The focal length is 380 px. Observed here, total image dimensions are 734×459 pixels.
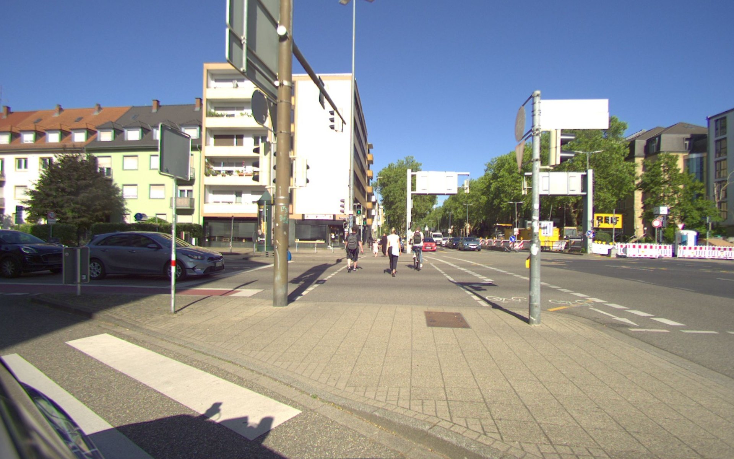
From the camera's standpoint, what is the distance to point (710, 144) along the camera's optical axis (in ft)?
174

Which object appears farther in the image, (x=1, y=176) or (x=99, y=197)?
(x=1, y=176)

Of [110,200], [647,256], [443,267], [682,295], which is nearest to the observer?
[682,295]

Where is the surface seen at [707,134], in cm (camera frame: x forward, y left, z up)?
(5580, -5060, 1340)

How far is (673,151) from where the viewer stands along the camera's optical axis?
56208mm

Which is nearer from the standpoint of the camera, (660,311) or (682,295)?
(660,311)

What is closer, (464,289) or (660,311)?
(660,311)

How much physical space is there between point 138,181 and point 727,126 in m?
72.9

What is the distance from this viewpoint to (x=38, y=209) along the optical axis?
34.9m

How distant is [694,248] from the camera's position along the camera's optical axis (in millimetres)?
31043

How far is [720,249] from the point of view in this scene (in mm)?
30703

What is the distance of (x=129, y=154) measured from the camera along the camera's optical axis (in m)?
40.0

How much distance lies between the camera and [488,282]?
11500 mm

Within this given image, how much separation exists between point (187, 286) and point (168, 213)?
3298 centimetres

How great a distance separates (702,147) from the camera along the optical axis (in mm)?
54503

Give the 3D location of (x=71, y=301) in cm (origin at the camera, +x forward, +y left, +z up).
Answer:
(733, 557, -138)

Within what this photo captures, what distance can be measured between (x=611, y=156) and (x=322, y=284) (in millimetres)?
58882

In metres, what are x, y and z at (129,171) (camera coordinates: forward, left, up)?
(40.08, 24.40, 5.73)

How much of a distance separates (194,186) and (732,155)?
66.4m

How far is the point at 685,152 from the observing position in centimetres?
5598

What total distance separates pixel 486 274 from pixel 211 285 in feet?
30.5

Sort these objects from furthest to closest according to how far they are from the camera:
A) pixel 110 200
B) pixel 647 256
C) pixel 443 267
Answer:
pixel 110 200 > pixel 647 256 > pixel 443 267

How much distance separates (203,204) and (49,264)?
1038 inches
